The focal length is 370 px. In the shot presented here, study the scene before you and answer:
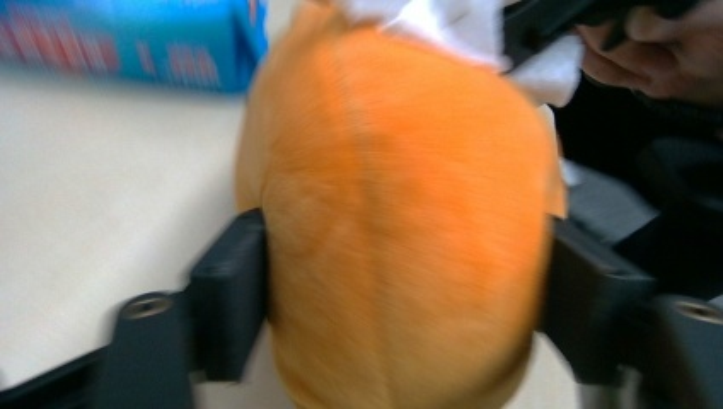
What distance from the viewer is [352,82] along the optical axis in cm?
8.5

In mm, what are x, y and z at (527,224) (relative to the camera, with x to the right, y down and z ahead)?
(32, 4, 70)

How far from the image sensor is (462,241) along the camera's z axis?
0.211ft

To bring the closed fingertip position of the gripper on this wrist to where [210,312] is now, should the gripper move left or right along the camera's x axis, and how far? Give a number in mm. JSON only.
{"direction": "left", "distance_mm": 36}

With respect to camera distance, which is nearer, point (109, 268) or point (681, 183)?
point (109, 268)

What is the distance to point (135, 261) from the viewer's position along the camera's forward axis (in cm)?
15.5

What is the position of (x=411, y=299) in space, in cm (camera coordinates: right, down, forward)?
(0.8, 1.6, 6.2)

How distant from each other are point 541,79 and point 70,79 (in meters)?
0.250

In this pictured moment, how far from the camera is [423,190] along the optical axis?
0.065 meters

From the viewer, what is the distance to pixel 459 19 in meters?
0.098

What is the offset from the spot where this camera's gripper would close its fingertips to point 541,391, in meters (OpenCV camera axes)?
(0.073, 0.078, 0.055)

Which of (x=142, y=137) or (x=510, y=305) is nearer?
(x=510, y=305)

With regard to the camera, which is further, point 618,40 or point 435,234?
point 618,40

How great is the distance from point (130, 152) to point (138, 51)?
0.059 metres

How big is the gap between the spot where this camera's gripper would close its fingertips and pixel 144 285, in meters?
0.107

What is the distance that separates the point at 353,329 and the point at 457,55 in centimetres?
7.4

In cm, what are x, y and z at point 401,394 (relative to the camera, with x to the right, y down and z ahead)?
(0.7, 3.3, 6.4)

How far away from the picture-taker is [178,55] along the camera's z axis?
0.693 feet

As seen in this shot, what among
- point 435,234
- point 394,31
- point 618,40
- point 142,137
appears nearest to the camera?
point 435,234

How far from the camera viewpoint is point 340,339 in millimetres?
66

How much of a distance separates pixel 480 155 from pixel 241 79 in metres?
0.207

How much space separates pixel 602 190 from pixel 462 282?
1931mm

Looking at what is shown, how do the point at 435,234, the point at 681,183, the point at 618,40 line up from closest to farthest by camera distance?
the point at 435,234 → the point at 618,40 → the point at 681,183

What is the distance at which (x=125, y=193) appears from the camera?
0.576ft

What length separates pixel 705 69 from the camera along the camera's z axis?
17.0 cm

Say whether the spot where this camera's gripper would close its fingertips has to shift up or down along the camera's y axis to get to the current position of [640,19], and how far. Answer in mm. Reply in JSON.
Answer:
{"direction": "up", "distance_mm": 71}

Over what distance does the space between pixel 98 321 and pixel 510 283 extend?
0.146m
